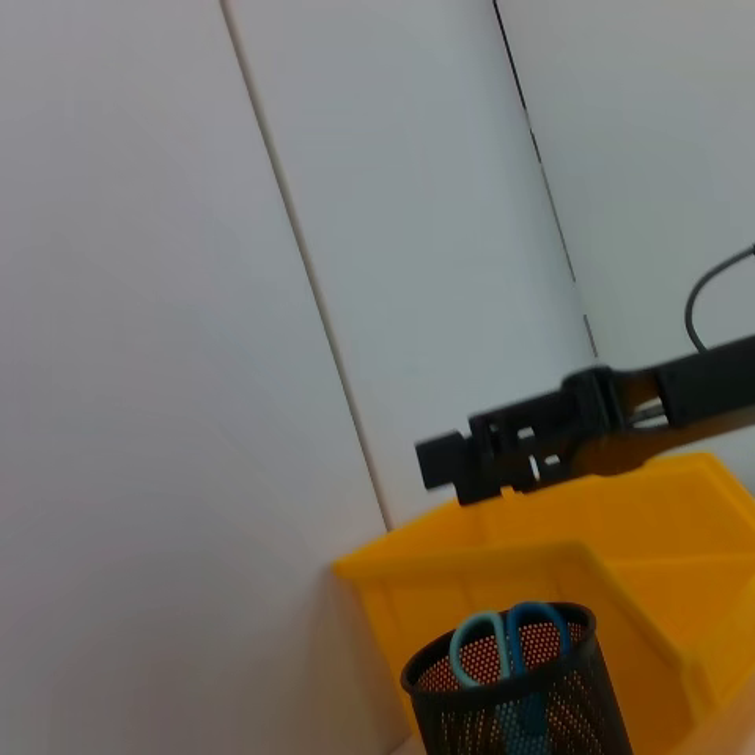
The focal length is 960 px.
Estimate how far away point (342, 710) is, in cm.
54.8
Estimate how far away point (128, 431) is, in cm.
47.1
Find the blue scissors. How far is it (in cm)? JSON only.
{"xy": [526, 724], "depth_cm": 35.4}
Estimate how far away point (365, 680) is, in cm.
56.8
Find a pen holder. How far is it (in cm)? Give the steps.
Position in the image: (557, 708)
Endpoints: (418, 726), (608, 674)
Apparent size = sqrt((608 - 418)^2 + (726 - 674)^2) = 197 px
Actual size ≈ 7.7 cm
Depth = focal length * actual size / apparent size = 960 * 7.7 / 197 = 37.5 cm
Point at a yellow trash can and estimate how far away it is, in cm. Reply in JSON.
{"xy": [666, 546], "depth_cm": 56.5}
